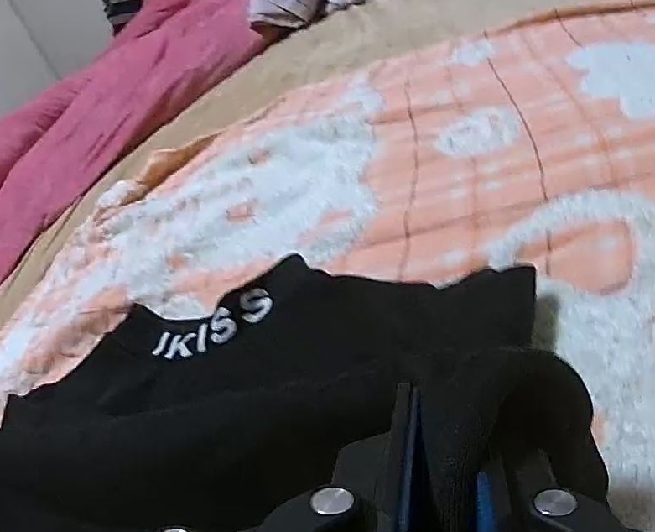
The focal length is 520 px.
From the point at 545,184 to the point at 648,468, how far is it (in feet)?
0.57

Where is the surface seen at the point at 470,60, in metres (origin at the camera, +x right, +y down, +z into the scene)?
(0.126, -0.194, 0.442)

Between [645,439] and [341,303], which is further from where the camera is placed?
[341,303]

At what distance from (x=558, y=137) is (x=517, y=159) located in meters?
0.03

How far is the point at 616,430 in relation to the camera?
155 mm

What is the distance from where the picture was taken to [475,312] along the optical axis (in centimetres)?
20.9

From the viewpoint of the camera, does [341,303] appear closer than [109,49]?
Yes

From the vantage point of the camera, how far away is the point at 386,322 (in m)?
0.24

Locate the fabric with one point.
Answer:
[178, 420]

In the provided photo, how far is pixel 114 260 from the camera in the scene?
1.647ft

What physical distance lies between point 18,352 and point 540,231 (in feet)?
1.76

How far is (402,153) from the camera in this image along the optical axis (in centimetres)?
36.3

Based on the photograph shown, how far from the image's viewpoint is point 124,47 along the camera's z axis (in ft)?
4.59

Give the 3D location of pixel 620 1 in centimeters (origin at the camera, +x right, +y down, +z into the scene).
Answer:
(27.2, -26.6, 39.7)

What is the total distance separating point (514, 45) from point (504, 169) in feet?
0.69

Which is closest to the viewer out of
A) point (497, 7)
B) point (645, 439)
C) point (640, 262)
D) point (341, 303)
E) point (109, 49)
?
point (645, 439)

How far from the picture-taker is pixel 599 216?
9.00 inches

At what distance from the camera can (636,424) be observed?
151 mm
